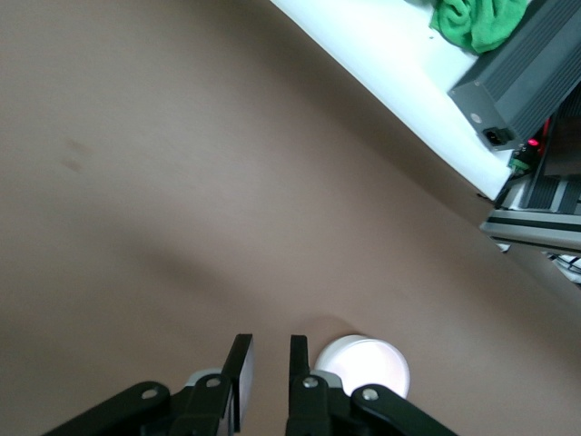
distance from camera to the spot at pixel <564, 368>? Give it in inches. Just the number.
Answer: 23
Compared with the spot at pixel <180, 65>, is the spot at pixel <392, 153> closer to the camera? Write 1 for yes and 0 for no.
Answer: 0
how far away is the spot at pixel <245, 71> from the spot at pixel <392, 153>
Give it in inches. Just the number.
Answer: 9
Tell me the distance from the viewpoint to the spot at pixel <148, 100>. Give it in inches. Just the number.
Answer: 16
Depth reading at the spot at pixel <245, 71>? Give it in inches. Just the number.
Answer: 17
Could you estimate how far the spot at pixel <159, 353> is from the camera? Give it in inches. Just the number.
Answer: 17
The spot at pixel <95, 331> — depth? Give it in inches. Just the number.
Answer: 16
